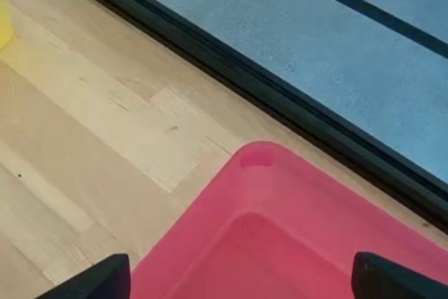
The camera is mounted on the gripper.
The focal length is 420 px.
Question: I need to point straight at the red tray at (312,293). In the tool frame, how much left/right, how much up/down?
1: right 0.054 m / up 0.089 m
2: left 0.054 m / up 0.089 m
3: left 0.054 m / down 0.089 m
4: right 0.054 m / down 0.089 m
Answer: 4

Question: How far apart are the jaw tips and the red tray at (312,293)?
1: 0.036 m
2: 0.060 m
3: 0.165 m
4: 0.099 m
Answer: 3

